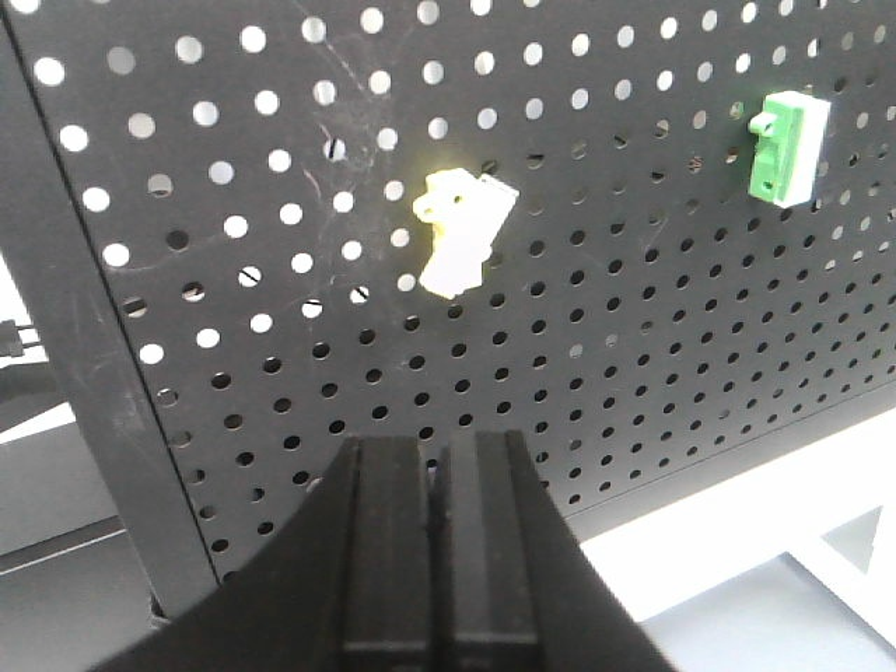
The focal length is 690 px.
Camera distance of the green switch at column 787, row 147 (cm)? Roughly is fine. 24 centimetres
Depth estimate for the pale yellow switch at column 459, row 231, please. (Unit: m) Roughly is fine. 0.21 metres
